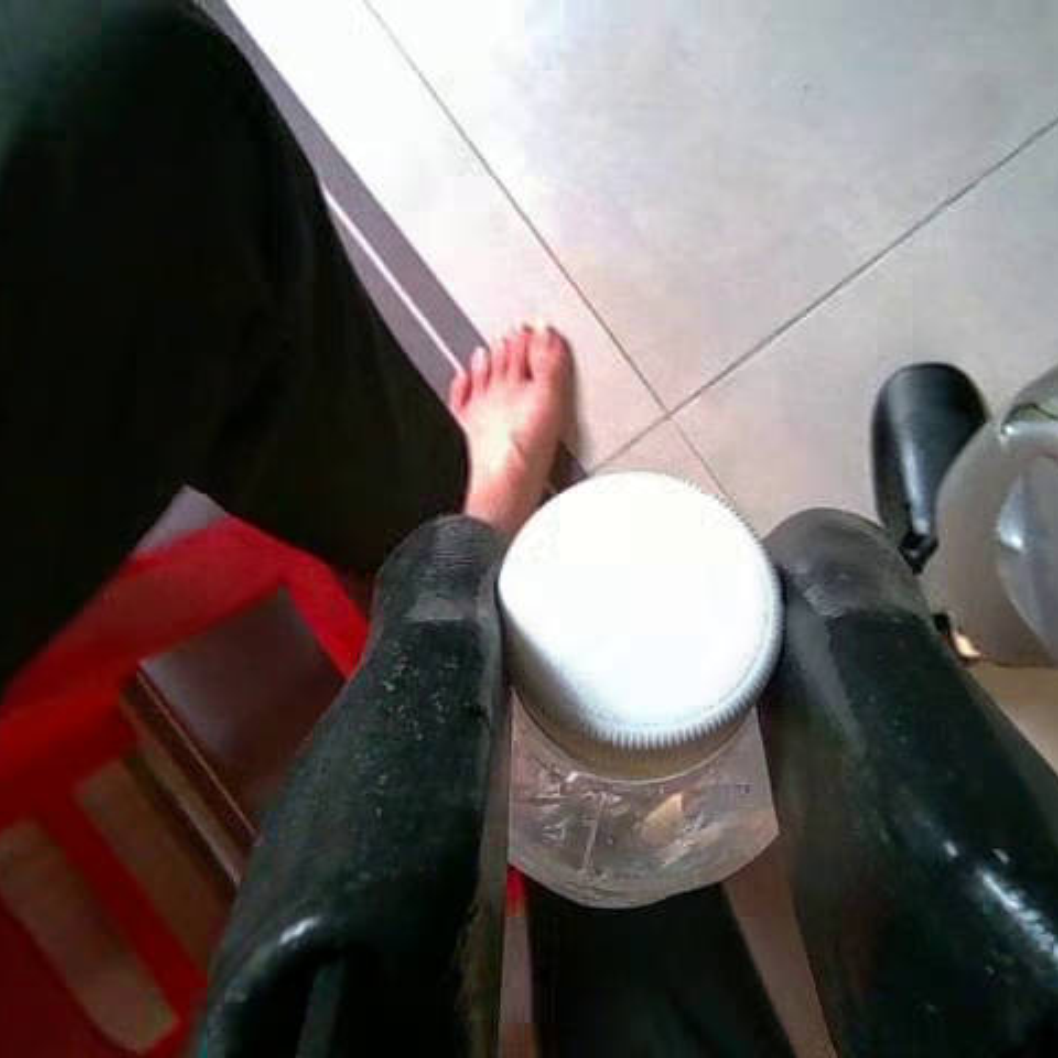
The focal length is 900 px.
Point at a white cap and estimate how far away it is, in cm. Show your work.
Pixel: (640, 596)
Edge pixels: (534, 516), (737, 719)
Span in pixels = √((737 − 534)² + (719 − 516)²) = 287 px
True span ≈ 2.8 cm
Depth = focal length × true span ÷ span in pixels = 900 × 2.8 ÷ 287 = 8.8 cm
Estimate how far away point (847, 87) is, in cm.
60.1
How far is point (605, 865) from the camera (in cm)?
12.3
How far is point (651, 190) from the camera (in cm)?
64.3
